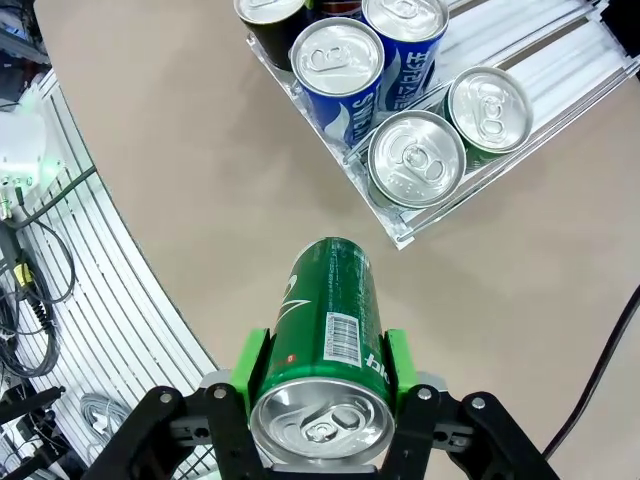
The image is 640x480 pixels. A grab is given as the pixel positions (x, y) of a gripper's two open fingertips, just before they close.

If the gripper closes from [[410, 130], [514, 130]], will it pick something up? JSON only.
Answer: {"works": false, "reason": "too_narrow"}

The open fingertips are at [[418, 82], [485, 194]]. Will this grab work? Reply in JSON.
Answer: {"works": true}

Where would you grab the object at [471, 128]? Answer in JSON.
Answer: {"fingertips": [[415, 99], [477, 188]]}

